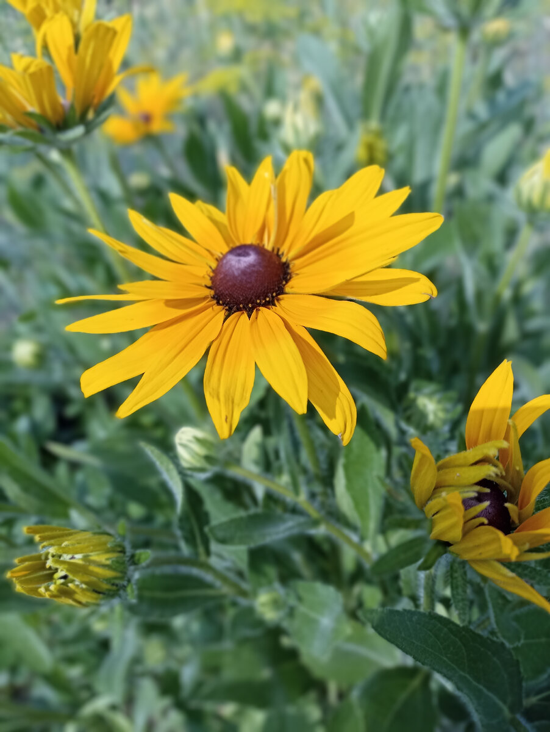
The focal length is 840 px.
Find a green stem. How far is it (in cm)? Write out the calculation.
Pixel: (451, 117)
Endpoints: (436, 211), (463, 28)
Size in the image = √((463 − 436)² + (211 − 28)²) = 185 px
True size ≈ 6.6 cm
Depth = focal length × true size ÷ size in the image = 840 × 6.6 ÷ 185 = 30.0 cm
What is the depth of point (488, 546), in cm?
16.0
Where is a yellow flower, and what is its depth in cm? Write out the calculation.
Pixel: (261, 291)
Endpoints: (83, 376), (436, 215)
Size in the image = √((436 − 83)² + (376 − 215)²) = 388 px
True size ≈ 8.6 cm
Depth = focal length × true size ÷ size in the image = 840 × 8.6 ÷ 388 = 18.6 cm
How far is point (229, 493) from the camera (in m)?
0.270
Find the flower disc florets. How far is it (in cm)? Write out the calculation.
Pixel: (249, 278)
Endpoints: (212, 294), (286, 262)
Size in the image = √((286 − 212)² + (294 − 262)²) = 81 px
True size ≈ 1.9 cm
Depth = focal length × true size ÷ size in the image = 840 × 1.9 ÷ 81 = 19.7 cm
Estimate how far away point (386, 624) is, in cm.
16.8
